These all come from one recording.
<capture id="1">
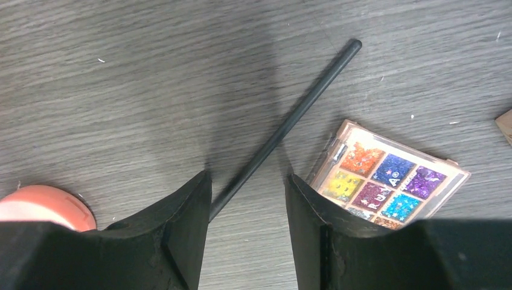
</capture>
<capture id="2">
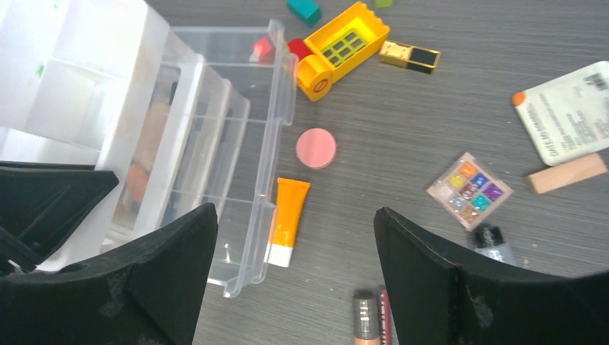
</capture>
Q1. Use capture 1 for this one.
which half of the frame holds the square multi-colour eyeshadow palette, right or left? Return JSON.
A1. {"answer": "right"}

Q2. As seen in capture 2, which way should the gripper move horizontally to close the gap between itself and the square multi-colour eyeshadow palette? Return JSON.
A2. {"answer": "right"}

